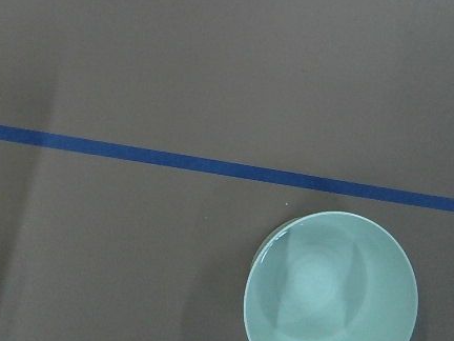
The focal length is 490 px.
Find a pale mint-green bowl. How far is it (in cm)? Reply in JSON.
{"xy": [332, 287], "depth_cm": 36.6}
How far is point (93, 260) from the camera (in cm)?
34.3
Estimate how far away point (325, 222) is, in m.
0.359
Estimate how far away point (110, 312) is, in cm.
34.4
